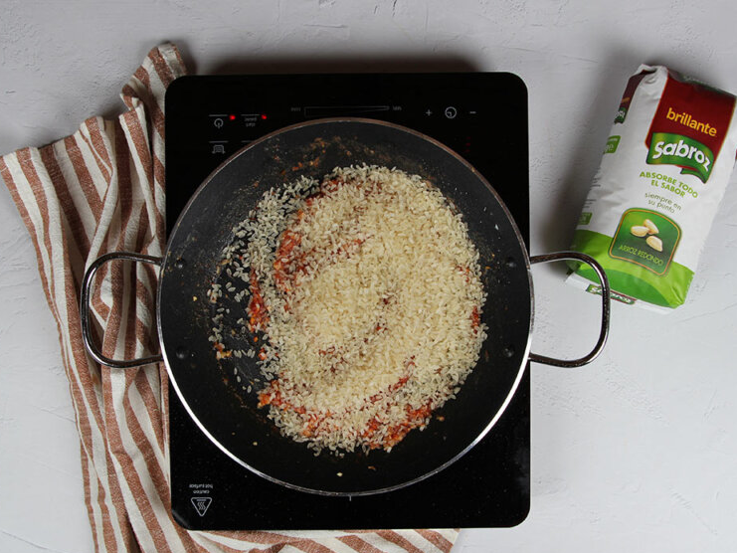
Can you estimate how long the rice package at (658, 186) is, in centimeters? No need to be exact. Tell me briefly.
About 18 centimeters, I think.
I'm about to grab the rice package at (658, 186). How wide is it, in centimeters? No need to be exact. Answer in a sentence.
I'd estimate 9 centimeters.
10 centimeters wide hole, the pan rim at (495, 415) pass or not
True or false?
False.
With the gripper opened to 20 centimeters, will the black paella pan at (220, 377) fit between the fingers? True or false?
False.
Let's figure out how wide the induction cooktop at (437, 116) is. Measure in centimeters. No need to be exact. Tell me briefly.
About 29 centimeters.
